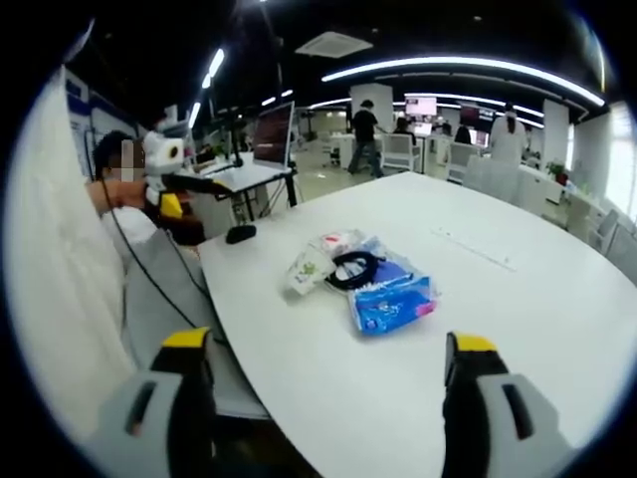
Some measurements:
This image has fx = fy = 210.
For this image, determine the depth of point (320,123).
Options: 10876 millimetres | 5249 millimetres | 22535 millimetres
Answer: 5249 millimetres
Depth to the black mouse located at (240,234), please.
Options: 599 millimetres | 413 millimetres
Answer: 599 millimetres
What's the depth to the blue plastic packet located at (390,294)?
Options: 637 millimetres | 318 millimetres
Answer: 318 millimetres
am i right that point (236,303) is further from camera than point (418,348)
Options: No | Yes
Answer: Yes
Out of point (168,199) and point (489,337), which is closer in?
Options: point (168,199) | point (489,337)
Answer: point (489,337)
